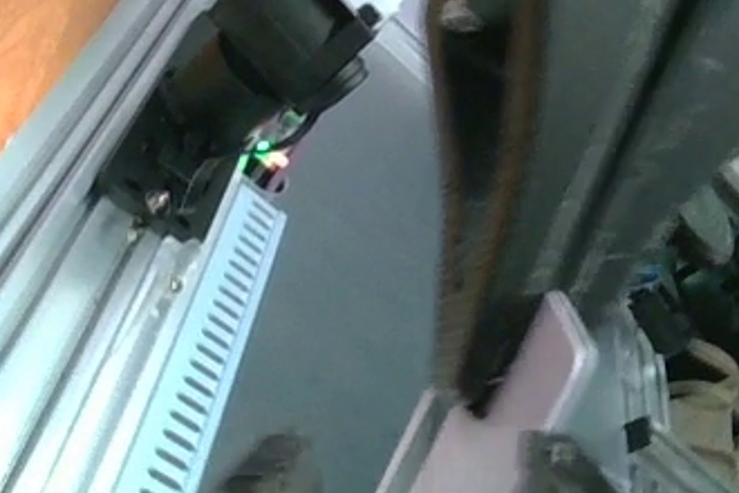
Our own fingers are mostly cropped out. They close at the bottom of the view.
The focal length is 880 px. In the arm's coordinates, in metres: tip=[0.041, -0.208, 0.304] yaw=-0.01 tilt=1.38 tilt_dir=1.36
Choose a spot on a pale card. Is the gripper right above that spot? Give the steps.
Pale card: pixel (475, 456)
Where the gripper would land: below the picture
Offset right in the picture ≈ 0.016 m
Offset up in the picture ≈ 0.011 m
Picture right, in the arm's axes = (cos(yaw), sin(yaw)) = (cos(-0.01), sin(-0.01)) = (1.000, -0.010)
Picture up, in the arm's axes = (-sin(yaw), cos(yaw)) = (0.010, 1.000)
Move = offset right × picture right + offset up × picture up = 0.016 × (1.000, -0.010) + 0.011 × (0.010, 1.000) = (0.016, 0.011) m
New position = tip + move = (0.041, -0.208) + (0.016, 0.011) = (0.057, -0.197) m
Distance to move = √(0.016² + 0.011²) = 0.019 m
Lined up (within 0.02 m)? 0.019 < 0.02, so yes
